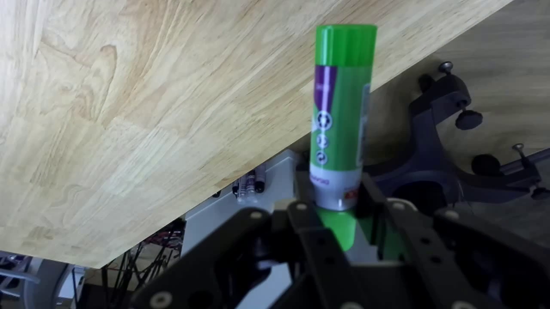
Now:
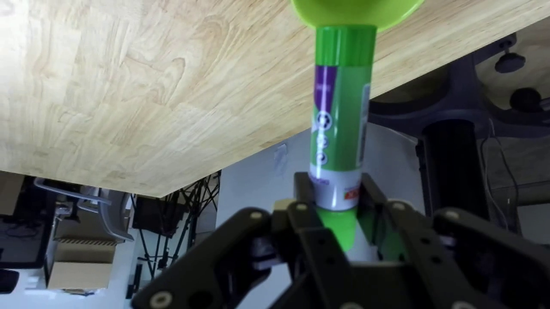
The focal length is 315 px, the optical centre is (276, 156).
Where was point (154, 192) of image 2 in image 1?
[90, 259]
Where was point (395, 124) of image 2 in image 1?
hidden
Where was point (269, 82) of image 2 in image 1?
[221, 86]
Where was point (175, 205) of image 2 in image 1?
[125, 291]
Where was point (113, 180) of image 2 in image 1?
[37, 242]
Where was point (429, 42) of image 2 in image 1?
[399, 29]
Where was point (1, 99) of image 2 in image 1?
out of view
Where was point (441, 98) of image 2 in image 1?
[408, 159]
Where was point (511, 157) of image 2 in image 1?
hidden
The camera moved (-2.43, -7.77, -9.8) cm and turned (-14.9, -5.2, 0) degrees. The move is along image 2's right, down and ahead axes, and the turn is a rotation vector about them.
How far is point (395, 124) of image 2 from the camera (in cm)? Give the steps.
Same point in image 1: hidden, so can't triangulate
Depth ≈ 154.5 cm
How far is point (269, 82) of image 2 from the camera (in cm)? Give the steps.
Same point in image 1: (221, 86)
Lens distortion: small
With the camera's turn undone = (221, 86) rotated by (14.9, 5.2, 0) degrees = (246, -6)
Parallax in y = -6 - 82 = -88 px
Pixels from centre = -6 - 156 = -162 px
Depth = (focal length · move down - pixels from centre · move ahead) / parallax = (315 · (-7.77) - (-162) · (-9.8)) / (-88) = (-2447.55 - 1587.6) / (-88) = -4035.15 / (-88) = 45.9 cm
